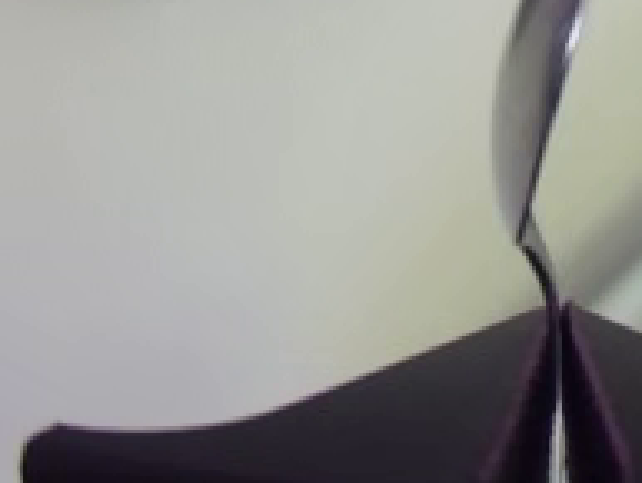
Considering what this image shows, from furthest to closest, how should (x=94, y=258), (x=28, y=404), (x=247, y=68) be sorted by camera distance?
(x=247, y=68) > (x=94, y=258) > (x=28, y=404)

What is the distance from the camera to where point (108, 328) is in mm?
266

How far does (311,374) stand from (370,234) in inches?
2.23

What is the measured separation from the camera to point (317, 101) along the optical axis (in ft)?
0.988

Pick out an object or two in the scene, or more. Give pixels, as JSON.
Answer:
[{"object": "steel spoon", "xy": [547, 64]}]

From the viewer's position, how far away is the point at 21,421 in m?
0.253

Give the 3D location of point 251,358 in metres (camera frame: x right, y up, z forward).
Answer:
(-0.025, -0.040, 0.262)

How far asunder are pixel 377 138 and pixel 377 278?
0.058 metres

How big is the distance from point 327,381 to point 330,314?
0.078 feet

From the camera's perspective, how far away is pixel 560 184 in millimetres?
286

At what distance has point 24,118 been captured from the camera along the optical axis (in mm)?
298

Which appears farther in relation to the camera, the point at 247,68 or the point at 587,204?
the point at 247,68

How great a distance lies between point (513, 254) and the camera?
0.276 meters

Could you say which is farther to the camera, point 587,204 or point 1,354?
point 587,204

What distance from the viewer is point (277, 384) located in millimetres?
258

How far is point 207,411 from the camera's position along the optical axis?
0.836 ft

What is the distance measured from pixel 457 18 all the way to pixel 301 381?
17.0 centimetres

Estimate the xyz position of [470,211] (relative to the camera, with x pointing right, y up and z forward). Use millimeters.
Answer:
(56, 11, 282)
